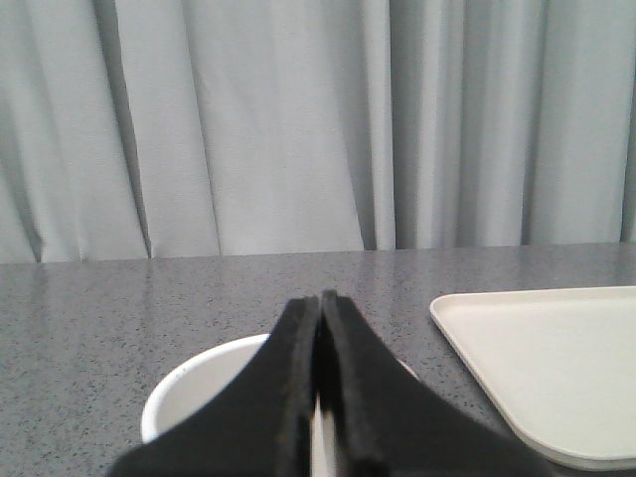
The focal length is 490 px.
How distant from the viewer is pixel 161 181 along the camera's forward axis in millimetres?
602

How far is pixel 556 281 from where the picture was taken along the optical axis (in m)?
0.520

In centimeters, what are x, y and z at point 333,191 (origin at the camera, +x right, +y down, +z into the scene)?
(1.9, -3.3, 63.1)

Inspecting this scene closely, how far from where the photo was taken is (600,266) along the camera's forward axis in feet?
1.849

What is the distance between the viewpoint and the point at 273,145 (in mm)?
617

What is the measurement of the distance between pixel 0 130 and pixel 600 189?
2.527ft

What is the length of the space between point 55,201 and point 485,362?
534 millimetres

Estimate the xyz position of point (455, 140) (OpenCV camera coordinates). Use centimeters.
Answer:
(18.5, -10.2, 66.1)

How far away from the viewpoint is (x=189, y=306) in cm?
47.7

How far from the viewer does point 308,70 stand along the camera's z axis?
0.589 m

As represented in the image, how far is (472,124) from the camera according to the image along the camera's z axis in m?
0.661

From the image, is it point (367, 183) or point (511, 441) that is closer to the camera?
point (511, 441)

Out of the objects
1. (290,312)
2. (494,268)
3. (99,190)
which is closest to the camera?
(290,312)

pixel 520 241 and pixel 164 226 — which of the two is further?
pixel 520 241

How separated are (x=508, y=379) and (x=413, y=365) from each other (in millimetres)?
63

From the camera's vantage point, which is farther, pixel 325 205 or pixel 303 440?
pixel 325 205

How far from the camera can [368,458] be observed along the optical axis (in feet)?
0.195

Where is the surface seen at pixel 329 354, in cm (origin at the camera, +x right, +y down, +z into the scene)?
(0.2, 2.8, 9.9)

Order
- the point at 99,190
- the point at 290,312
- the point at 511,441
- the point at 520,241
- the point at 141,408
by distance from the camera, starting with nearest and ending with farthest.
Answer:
the point at 511,441 < the point at 290,312 < the point at 141,408 < the point at 99,190 < the point at 520,241

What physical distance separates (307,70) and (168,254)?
0.294 m

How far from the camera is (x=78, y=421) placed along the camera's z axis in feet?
0.986

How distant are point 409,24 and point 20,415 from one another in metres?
0.575

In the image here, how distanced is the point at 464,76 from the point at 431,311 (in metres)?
0.363
